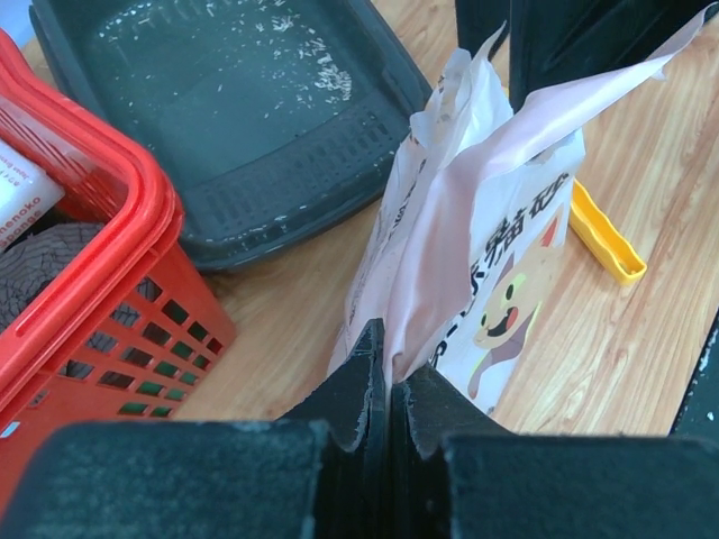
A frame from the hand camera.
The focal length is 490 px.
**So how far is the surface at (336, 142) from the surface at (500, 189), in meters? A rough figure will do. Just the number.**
0.27

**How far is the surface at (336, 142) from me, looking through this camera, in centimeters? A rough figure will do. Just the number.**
38

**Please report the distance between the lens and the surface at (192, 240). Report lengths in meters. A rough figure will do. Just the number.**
0.35

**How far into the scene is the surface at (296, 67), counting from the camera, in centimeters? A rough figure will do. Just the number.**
49

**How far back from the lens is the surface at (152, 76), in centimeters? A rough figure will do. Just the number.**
50

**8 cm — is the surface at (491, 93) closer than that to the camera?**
No

